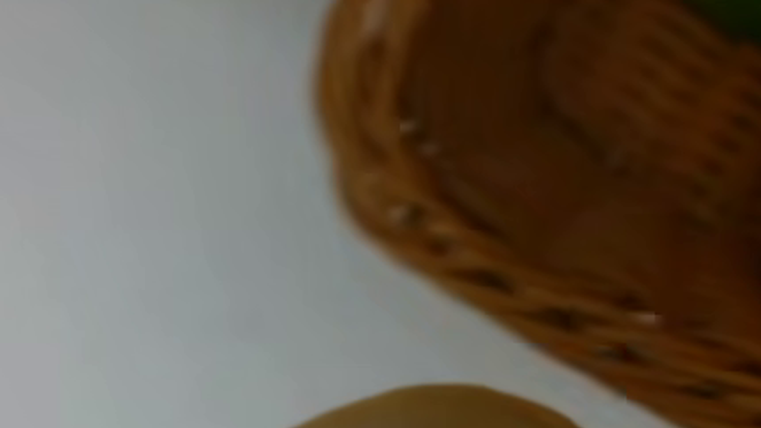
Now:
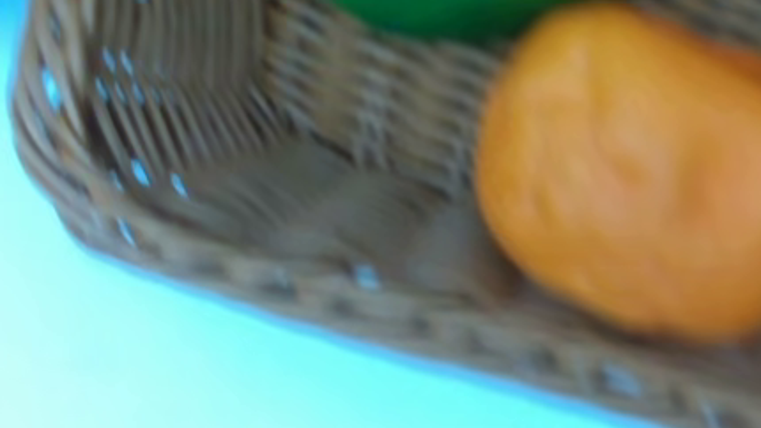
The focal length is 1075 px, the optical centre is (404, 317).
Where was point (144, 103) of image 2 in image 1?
[443, 63]
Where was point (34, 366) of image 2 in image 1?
[200, 311]
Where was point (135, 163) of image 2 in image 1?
[429, 135]
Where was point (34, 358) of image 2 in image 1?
[202, 301]
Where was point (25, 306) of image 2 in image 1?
[204, 243]
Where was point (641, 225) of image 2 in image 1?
out of view
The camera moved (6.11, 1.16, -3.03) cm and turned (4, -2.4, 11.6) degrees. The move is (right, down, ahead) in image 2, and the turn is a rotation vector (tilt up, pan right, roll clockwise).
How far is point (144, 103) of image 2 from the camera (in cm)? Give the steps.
In image 1: (443, 63)
Lens distortion: small
Corrected for the turn = (443, 63) rotated by (-4, 2.4, -11.6) degrees = (443, 133)
Disparity in x = 443 - 144 = 299 px
Pixels from centre = 443 - 404 = 39 px
Depth = (focal length * move right - pixels from centre * move ahead) / disparity = (1075 * 6.11 - 39 * (-3.03)) / 299 = (6568.25 - (-118.17)) / 299 = 6686.42 / 299 = 22.4 cm
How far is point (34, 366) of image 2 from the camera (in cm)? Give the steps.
In image 1: (200, 311)
Lens distortion: small
Corrected for the turn = (200, 311) rotated by (-4, 2.4, -11.6) degrees = (256, 422)
Disparity in x = 256 - 34 = 222 px
Pixels from centre = 256 - 404 = -148 px
Depth = (focal length * move right - pixels from centre * move ahead) / disparity = (1075 * 6.11 - (-148) * (-3.03)) / 222 = (6568.25 - 448.44) / 222 = 6119.81 / 222 = 27.6 cm
